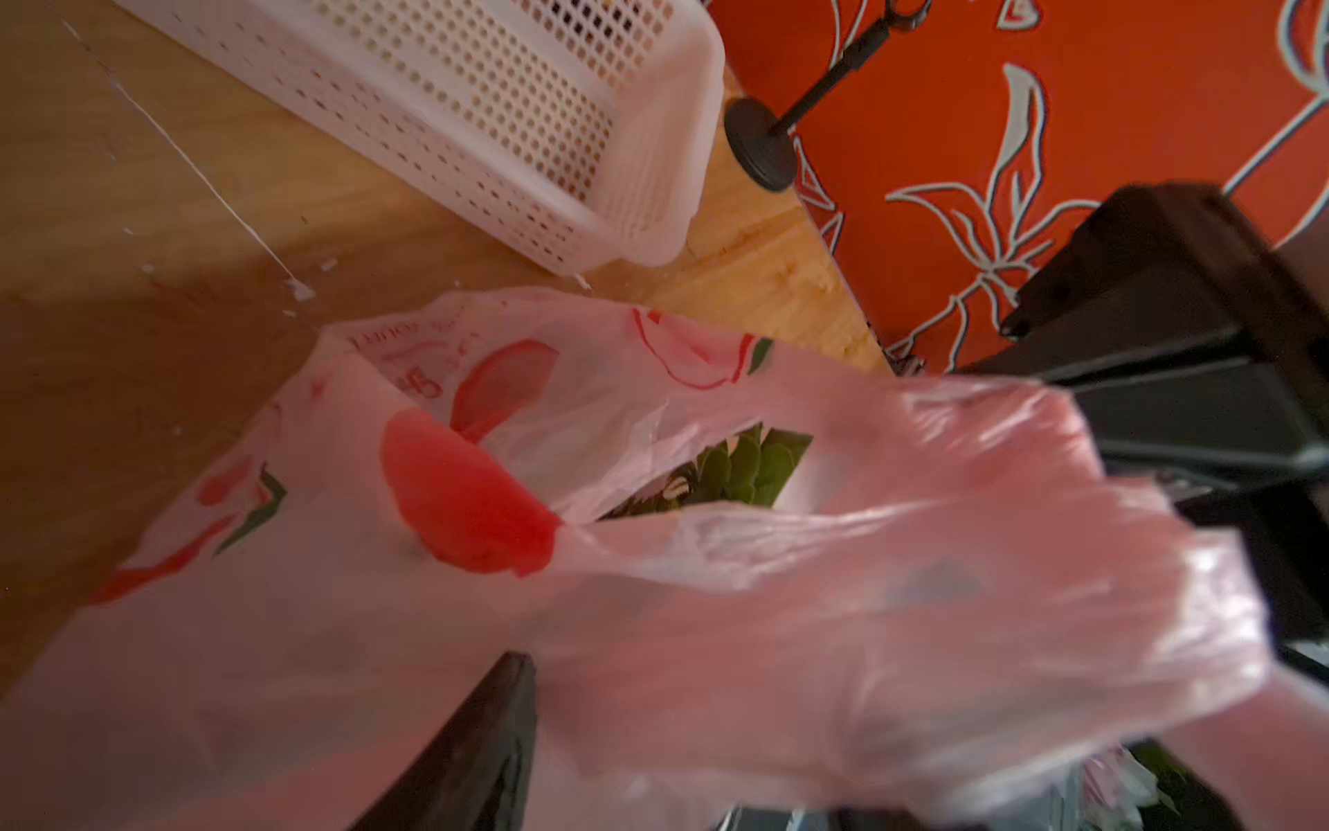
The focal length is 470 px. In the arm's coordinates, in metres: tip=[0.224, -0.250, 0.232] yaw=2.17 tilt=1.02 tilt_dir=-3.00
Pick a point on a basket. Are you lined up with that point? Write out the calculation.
Basket: pixel (542, 111)
Going straight down, the gripper lands at: (445, 631)
Error right in the picture ≈ 0.007 m
Error up in the picture ≈ 0.366 m
Picture right, in the arm's axes = (cos(yaw), sin(yaw)) = (cos(2.17), sin(2.17)) = (-0.564, 0.826)
Picture up, in the arm's axes = (-sin(yaw), cos(yaw)) = (-0.826, -0.564)
Move = error right × picture right + error up × picture up = 0.007 × (-0.564, 0.826) + 0.366 × (-0.826, -0.564) = (-0.306, -0.201) m
Target = tip + move = (0.224, -0.250) + (-0.306, -0.201) = (-0.082, -0.451) m
Length of the move = √((-0.306)² + (-0.201)²) = 0.366 m
Lined up (within 0.02 m)? 0.366 ≥ 0.02, so no
